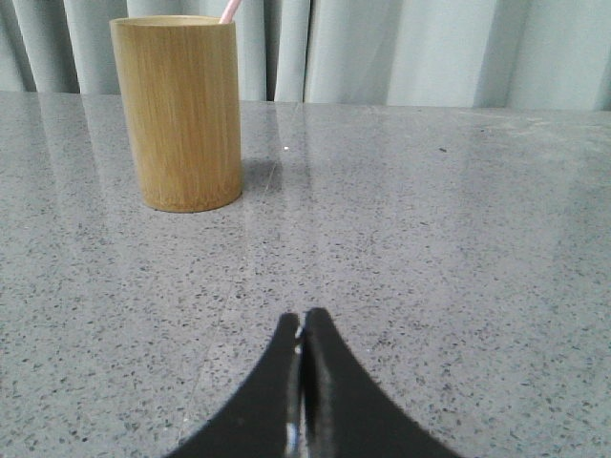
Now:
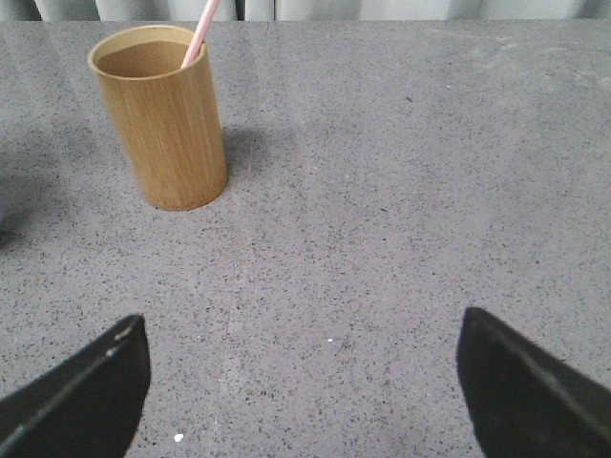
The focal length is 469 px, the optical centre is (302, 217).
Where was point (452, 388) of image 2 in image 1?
[547, 400]
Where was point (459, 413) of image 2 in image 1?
[566, 431]
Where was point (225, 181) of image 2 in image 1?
[239, 193]
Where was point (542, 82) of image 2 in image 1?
[585, 145]
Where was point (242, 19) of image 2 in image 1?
[271, 100]
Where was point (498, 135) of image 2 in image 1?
[548, 176]
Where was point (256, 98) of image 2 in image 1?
[280, 143]
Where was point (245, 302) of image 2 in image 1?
[248, 292]
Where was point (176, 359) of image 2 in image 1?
[144, 342]
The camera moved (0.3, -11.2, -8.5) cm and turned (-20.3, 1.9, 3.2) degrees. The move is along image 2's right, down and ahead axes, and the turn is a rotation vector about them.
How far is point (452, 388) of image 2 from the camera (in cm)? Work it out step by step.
Match in image 1: (547, 400)
Lens distortion: small
Corrected for the turn = (547, 400) rotated by (20.3, -1.9, -3.2) degrees = (517, 212)
Shift in y = 212 - 388 = -176 px
Pixels from centre = 212 - 217 = -5 px
Depth = (focal length * move down - pixels from centre * move ahead) / shift = (469 * (-11.2) - (-5) * (-8.5)) / (-176) = (-5252.8 - 42.5) / (-176) = -5295.3 / (-176) = 30.1 cm
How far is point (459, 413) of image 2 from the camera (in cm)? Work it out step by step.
Match in image 1: (566, 431)
Lens distortion: small
Corrected for the turn = (566, 431) rotated by (20.3, -1.9, -3.2) degrees = (531, 237)
Shift in y = 237 - 413 = -176 px
Pixels from centre = 237 - 217 = 20 px
Depth = (focal length * move down - pixels from centre * move ahead) / shift = (469 * (-11.2) - 20 * (-8.5)) / (-176) = (-5252.8 - (-170)) / (-176) = -5082.8 / (-176) = 28.9 cm
